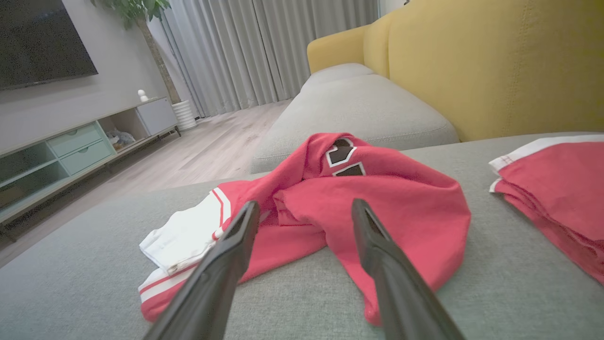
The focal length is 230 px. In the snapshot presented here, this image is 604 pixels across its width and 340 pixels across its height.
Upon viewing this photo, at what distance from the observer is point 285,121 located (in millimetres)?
820

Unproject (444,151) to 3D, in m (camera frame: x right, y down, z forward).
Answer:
(0.218, -0.057, 0.353)

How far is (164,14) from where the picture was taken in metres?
3.182

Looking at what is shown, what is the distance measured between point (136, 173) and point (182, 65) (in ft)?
7.820

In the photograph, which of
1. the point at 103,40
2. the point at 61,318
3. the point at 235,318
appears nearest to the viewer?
the point at 235,318

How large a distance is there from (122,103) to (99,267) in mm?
3074

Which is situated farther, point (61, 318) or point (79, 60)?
point (79, 60)

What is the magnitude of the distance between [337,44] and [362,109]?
2.234 m

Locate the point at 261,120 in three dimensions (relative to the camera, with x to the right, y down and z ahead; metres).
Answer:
(-0.470, -0.792, 2.676)

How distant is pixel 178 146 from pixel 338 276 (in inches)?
107.46

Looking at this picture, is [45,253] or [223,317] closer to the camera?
[223,317]

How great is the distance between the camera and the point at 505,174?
222mm

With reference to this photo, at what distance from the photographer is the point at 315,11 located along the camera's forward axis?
3.007 metres

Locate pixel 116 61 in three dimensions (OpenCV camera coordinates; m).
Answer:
(-2.099, -1.436, 2.531)

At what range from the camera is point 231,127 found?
266.5 cm

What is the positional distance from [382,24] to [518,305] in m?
1.727

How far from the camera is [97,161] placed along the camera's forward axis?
75.23 inches

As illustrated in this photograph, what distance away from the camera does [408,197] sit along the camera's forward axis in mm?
193

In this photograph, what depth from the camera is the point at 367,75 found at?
4.541 ft

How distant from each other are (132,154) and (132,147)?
0.511m

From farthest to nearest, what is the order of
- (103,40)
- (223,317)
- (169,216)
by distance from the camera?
(103,40) → (169,216) → (223,317)

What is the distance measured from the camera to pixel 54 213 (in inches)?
63.34

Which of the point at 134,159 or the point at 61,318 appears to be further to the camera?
the point at 134,159
